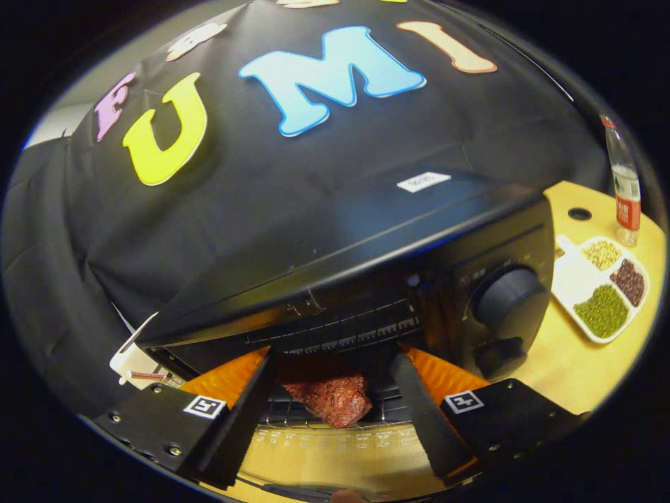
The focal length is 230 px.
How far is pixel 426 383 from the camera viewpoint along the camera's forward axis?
0.09 meters

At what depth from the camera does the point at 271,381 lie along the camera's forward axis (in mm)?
119

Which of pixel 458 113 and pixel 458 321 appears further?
pixel 458 113

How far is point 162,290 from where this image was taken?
21.25 inches

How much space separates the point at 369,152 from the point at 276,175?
17.6 cm

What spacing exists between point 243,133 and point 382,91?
0.913 feet

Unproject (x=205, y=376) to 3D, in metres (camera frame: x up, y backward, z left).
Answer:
(-0.077, -0.089, 0.070)

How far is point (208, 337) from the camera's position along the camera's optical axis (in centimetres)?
10.9

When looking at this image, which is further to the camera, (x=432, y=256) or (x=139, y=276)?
(x=139, y=276)

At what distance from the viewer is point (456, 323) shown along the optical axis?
0.336 feet

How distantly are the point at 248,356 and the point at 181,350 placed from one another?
0.12m

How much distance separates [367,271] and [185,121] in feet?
1.82

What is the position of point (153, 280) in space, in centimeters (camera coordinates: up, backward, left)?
(-9.8, -52.2, 56.1)

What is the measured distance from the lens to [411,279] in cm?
8.5

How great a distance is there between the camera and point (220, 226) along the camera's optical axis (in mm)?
436

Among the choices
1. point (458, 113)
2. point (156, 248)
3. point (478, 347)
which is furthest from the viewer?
point (156, 248)

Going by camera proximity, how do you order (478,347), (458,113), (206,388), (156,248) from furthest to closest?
(156,248) > (458,113) > (478,347) > (206,388)

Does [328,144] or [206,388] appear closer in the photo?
[206,388]

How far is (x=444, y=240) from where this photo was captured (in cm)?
7.6

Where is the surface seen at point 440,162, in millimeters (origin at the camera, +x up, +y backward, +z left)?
(183, -345, -191)

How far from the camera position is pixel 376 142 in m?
0.35

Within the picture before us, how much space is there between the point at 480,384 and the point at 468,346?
0.122ft

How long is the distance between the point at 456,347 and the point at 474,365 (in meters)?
0.03
